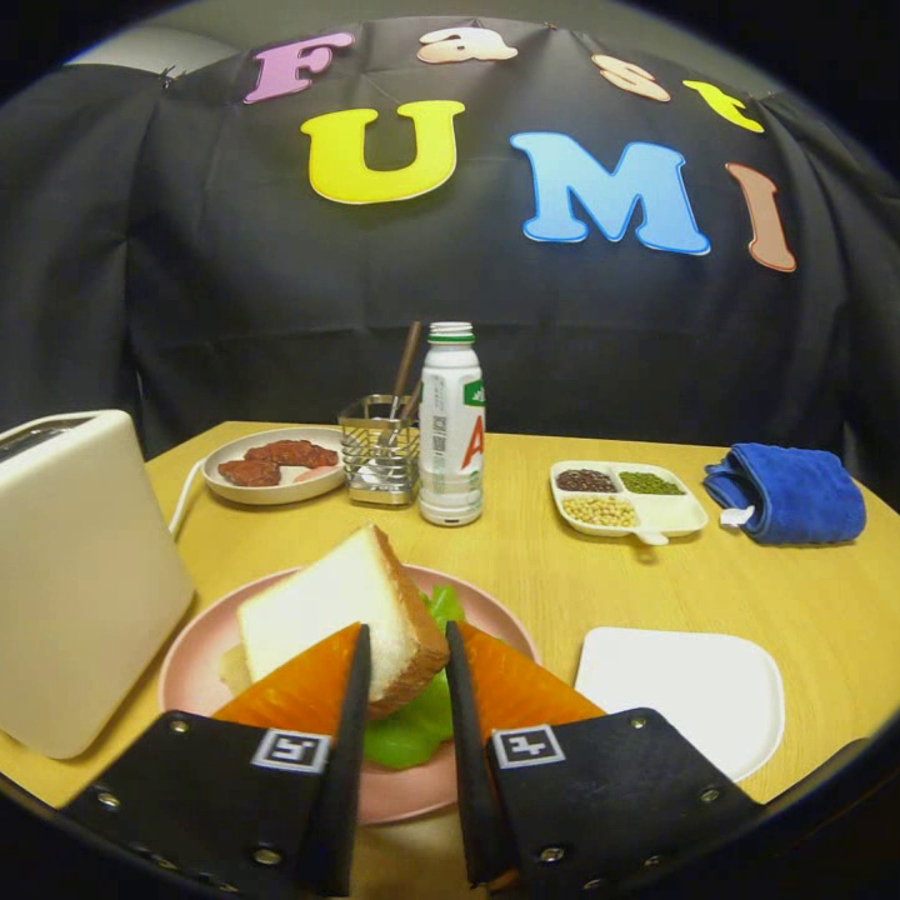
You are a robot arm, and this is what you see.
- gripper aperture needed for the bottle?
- 58 millimeters
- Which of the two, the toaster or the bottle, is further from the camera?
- the bottle
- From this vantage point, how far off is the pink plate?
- 201 millimeters
